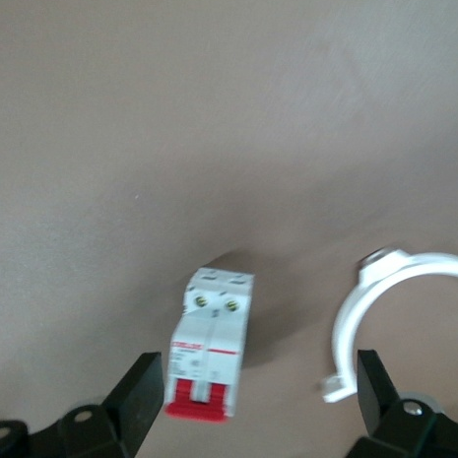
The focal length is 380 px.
- What side-to-side motion aligns the claw with the breaker @ (209, 335)?
(A) left: 1.1 in (B) right: 1.1 in
- A
- How far in the gripper's pointing direction does the breaker @ (209, 335) lie beyond the fingertips?
(A) 2.6 in (B) 4.9 in (C) 1.4 in
- C
